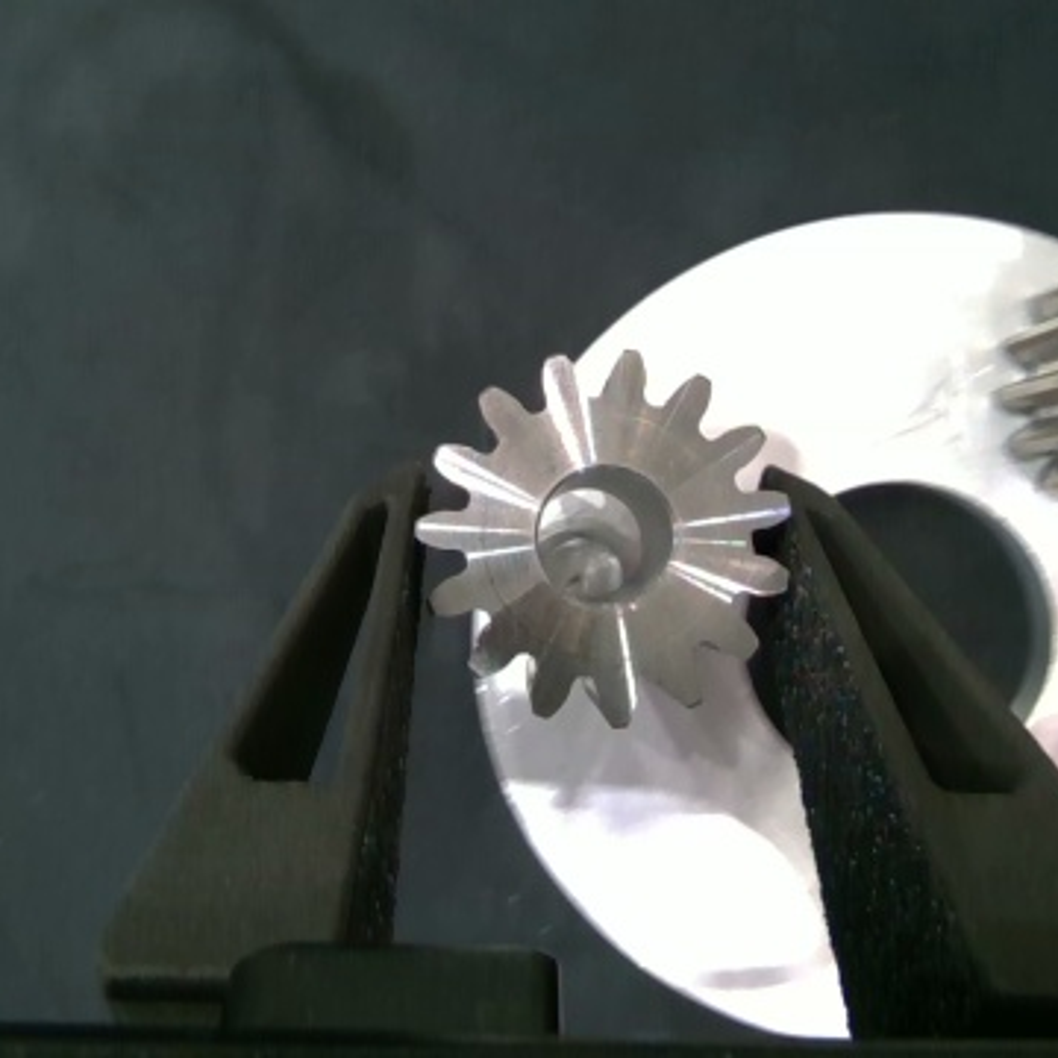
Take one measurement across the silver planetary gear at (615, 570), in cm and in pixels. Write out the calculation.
Physical size ≈ 3.8 cm
Edge pixels: (549, 362), (652, 684)
Size in the image = √((652 - 549)² + (684 - 362)²) = 338 px
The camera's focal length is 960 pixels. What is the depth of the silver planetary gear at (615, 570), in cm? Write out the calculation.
Depth = focal length × physical size / size in the image = 960 × 3.8 / 338 = 10.8 cm
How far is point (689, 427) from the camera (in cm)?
10.9
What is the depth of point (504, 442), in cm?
10.8
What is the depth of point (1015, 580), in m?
0.161
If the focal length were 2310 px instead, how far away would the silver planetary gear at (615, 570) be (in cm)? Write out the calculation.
Depth = focal length × physical size / size in the image = 2310 × 3.8 / 338 = 26.0 cm
